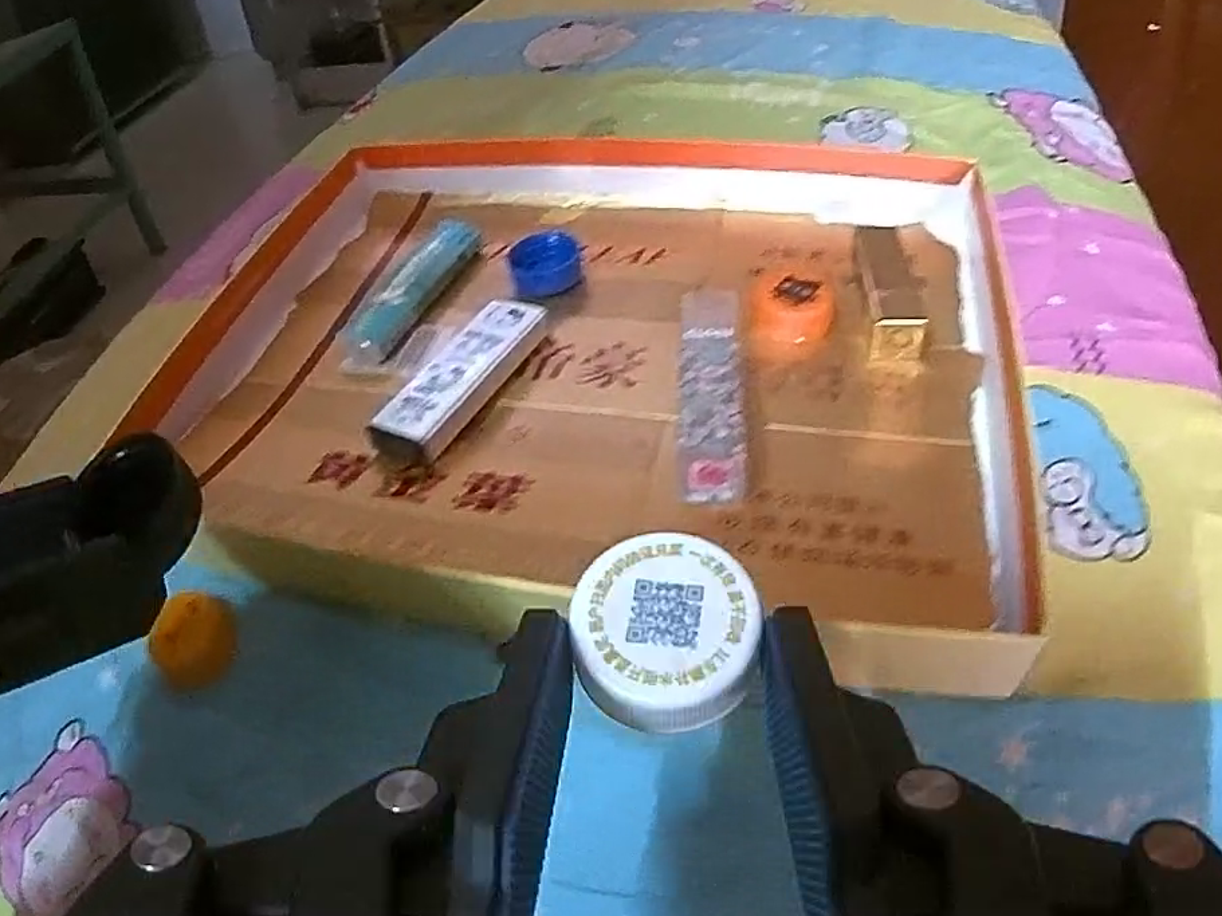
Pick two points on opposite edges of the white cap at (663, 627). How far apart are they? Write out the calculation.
Real size ≈ 3.0 cm
Endpoints: (635, 727), (690, 536)
Size in pixels = √((690 − 635)² + (727 − 536)²) = 199 px
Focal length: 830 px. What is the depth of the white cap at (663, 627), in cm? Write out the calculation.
Distance from the camera = focal length × real size ÷ size in pixels = 830 × 3.0 ÷ 199 = 12.5 cm
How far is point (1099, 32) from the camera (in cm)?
64.5
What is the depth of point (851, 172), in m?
0.338
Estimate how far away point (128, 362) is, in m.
0.329
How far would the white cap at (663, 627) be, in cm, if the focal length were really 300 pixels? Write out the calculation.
Distance from the camera = focal length × real size ÷ size in pixels = 300 × 3.0 ÷ 199 = 4.5 cm
